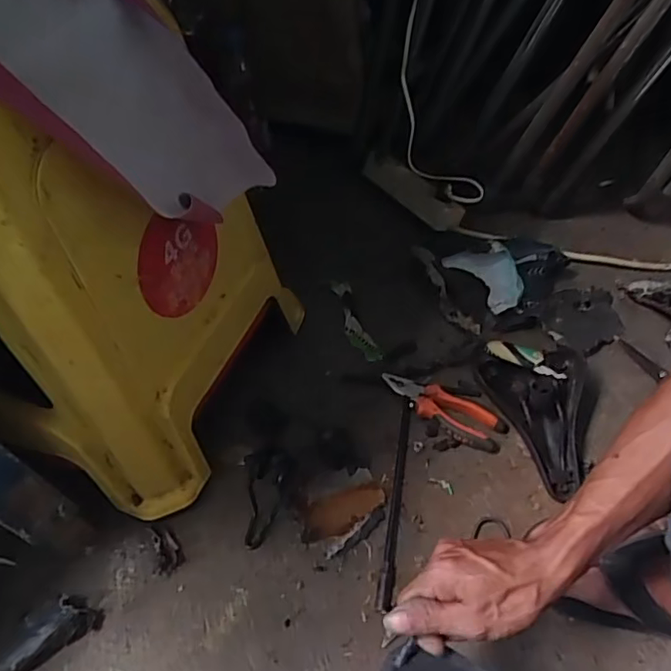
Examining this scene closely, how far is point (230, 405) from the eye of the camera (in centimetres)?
71.9

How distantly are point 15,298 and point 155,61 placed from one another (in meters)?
0.213

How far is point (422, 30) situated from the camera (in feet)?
2.722

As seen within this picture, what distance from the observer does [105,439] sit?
57.2cm

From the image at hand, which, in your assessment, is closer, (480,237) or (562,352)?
(562,352)

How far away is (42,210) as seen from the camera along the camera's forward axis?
0.406m

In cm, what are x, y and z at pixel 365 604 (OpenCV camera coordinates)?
(3.2, 28.6, 60.3)

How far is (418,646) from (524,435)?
334 mm

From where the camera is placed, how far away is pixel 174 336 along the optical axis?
57.4 centimetres

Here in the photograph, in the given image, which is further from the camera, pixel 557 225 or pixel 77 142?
pixel 557 225

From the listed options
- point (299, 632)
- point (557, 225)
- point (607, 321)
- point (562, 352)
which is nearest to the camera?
point (299, 632)

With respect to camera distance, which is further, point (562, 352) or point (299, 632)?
point (562, 352)

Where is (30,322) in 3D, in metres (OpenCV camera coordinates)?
(-0.243, -0.010, 0.451)

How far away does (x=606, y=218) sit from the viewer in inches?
37.87

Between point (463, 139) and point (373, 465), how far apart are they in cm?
67.6

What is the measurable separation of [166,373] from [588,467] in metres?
0.501

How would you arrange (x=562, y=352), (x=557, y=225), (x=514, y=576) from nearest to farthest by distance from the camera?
(x=514, y=576) → (x=562, y=352) → (x=557, y=225)

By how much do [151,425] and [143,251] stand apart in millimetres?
194

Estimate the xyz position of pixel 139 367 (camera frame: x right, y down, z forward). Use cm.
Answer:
(-18.8, 3.1, 54.1)

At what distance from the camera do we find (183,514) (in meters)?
0.672

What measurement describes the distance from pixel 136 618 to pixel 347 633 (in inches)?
8.90

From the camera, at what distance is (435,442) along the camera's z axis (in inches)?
27.96

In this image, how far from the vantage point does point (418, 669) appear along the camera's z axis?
1.440 ft
